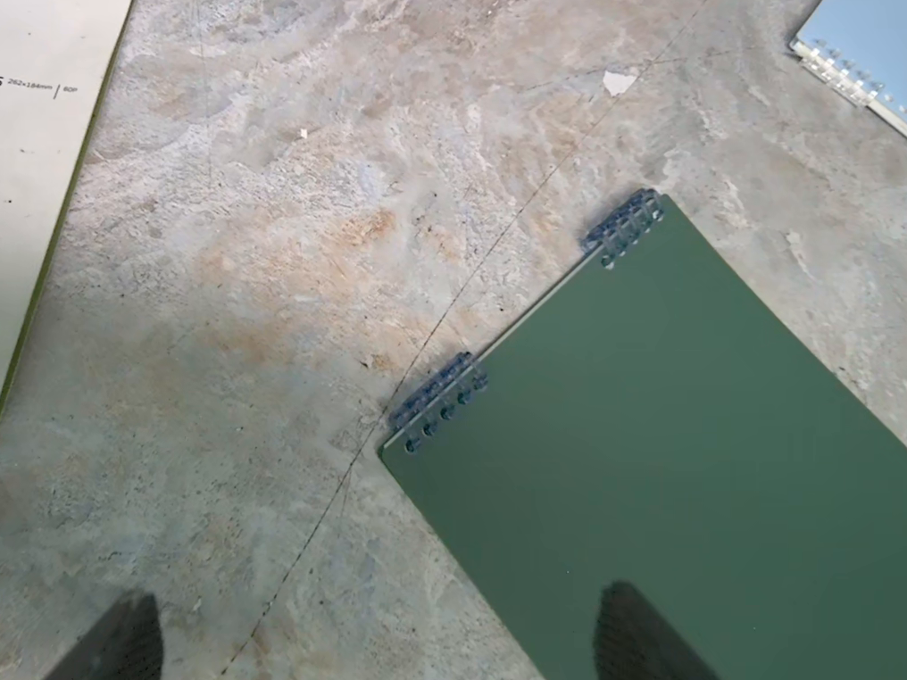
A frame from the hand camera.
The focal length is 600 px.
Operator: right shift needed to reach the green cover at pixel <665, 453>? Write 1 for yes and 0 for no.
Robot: 1
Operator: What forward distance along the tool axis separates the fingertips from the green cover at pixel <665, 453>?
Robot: Measured along the approach axis, the fingertips are short of the green cover at pixel <665, 453> by 12.9 cm.
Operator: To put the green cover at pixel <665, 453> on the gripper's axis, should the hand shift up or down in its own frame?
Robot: For pointing at the green cover at pixel <665, 453>, the required vertical shift in the gripper's frame is down.
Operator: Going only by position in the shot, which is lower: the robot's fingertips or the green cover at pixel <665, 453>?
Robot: In the shot, the robot's fingertips appear lower than the green cover at pixel <665, 453>.
